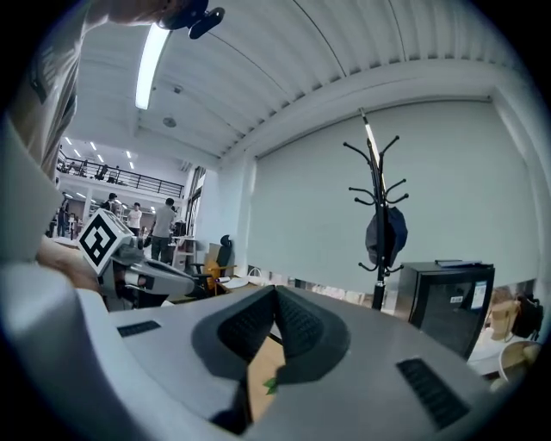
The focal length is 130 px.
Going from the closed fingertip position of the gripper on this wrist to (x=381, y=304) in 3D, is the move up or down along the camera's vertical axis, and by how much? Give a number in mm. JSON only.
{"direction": "down", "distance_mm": 339}

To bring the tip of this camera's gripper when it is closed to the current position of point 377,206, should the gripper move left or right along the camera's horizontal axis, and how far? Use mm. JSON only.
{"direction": "right", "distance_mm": 492}

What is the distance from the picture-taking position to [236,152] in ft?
7.32

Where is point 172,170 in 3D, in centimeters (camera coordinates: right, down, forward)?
(-568.0, -272.1, 564.6)

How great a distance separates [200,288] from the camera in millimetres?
1449

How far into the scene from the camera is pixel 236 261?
1.85 m

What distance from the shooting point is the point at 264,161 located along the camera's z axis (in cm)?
207.5

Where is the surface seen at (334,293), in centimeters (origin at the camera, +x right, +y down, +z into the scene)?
(56.9, 72.3, 114.6)

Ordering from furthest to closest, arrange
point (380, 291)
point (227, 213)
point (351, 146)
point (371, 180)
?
1. point (227, 213)
2. point (371, 180)
3. point (351, 146)
4. point (380, 291)

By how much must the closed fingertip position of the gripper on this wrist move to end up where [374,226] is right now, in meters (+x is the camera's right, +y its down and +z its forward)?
(0.509, -0.028, 0.481)

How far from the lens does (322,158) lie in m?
1.37

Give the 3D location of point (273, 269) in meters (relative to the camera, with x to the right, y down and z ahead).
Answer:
(-0.055, 0.608, 1.590)

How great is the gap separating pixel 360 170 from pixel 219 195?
2531 mm

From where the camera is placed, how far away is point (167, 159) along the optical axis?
5344 mm

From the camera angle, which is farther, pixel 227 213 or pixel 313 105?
pixel 227 213

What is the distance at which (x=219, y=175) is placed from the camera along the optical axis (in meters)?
2.79

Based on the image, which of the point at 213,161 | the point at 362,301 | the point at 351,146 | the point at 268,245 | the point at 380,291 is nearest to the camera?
the point at 380,291

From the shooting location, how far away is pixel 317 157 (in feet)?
4.66

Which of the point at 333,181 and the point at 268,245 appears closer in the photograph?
the point at 333,181

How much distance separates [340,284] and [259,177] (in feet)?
6.15

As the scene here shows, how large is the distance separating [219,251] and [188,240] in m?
0.98

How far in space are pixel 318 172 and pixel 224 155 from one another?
7.365 feet

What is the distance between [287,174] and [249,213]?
2.817 feet

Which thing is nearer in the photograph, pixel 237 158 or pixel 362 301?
pixel 362 301

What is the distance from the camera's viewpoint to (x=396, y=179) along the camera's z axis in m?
0.84

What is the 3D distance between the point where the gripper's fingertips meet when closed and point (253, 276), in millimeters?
1969

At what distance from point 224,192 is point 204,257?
1.51 meters
